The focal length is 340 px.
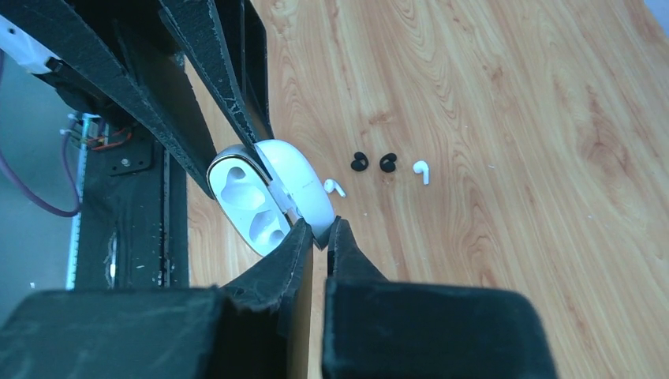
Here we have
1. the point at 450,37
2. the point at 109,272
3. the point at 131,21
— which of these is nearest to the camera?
the point at 131,21

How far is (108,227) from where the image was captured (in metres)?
0.461

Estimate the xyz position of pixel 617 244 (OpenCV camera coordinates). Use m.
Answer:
(0.334, 0.066, 0.391)

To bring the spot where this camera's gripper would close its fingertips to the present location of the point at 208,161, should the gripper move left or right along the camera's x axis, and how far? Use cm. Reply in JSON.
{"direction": "left", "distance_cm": 4.8}

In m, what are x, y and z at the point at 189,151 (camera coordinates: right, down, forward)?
(-0.057, -0.014, 0.136)

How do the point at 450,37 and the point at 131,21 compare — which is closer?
the point at 131,21

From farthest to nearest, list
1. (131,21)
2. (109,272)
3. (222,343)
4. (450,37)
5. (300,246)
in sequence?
(450,37)
(109,272)
(131,21)
(300,246)
(222,343)

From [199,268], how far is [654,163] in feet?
1.926

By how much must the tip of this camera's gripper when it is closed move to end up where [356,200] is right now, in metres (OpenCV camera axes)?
(0.039, -0.001, 0.293)

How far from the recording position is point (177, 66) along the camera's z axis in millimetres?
161

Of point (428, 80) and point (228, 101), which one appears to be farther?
point (428, 80)

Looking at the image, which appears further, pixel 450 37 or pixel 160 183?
pixel 450 37

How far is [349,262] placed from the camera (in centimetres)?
9.4

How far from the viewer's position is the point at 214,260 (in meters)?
0.435

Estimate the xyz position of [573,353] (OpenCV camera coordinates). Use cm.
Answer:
(26.0, 17.8, 36.0)

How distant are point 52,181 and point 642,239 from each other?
786mm

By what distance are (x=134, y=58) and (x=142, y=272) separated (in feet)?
1.295

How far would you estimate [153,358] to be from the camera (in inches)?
1.18

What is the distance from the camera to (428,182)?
0.440 meters

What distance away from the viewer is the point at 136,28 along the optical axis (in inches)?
5.30

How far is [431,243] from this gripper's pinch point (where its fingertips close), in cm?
29.9

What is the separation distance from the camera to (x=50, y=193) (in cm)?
49.1

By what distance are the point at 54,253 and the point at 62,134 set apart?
18.6cm

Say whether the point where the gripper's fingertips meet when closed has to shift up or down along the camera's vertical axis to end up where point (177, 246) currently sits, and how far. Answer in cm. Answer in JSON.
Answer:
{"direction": "down", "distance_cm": 6.1}

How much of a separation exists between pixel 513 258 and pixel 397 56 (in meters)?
0.325

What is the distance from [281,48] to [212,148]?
1.421 feet

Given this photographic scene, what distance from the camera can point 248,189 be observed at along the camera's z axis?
0.463 ft
